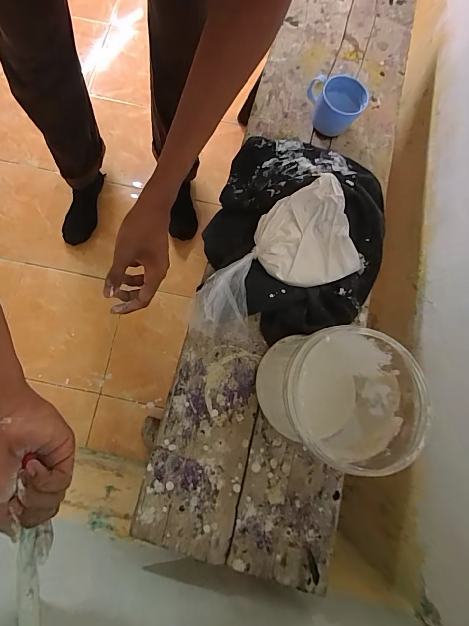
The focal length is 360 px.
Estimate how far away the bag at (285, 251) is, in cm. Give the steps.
Edges: (191, 321), (354, 245)
Physical size ≈ 25.8 cm
Size in pixels = √((354 − 191)² + (321 − 245)²) = 180 px
Distance from the camera = focal length × physical size ÷ size in pixels = 360 × 25.8 ÷ 180 = 51.6 cm
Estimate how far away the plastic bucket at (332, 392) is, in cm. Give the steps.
Edges: (257, 400), (428, 400)
Physical size ≈ 20.5 cm
Size in pixels = 428 − 257 = 171 px
Distance from the camera = focal length × physical size ÷ size in pixels = 360 × 20.5 ÷ 171 = 43.2 cm
